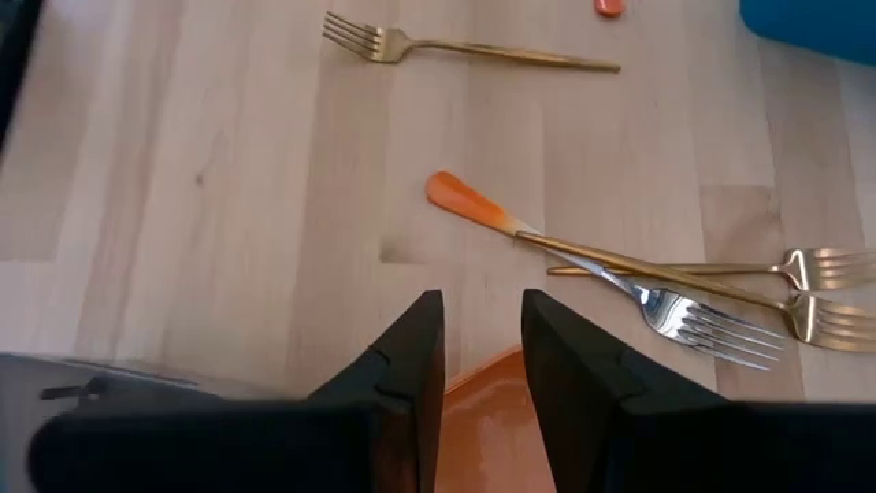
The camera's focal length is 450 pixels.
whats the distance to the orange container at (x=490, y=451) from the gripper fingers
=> 15.3 centimeters
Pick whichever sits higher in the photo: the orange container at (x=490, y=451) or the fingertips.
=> the fingertips
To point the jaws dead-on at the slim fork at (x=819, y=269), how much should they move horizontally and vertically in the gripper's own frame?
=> right: 20.9 centimeters and down: 4.6 centimeters
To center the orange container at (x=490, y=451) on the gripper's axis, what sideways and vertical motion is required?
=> right: 1.8 centimeters and down: 12.6 centimeters
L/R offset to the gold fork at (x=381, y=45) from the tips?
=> left: 4.6 centimeters
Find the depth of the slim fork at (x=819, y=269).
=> 25.5 centimeters
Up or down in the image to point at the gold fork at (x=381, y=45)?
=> up
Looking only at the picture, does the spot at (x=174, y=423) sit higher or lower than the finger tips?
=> lower
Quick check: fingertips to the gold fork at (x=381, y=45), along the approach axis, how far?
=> 21.6 centimeters
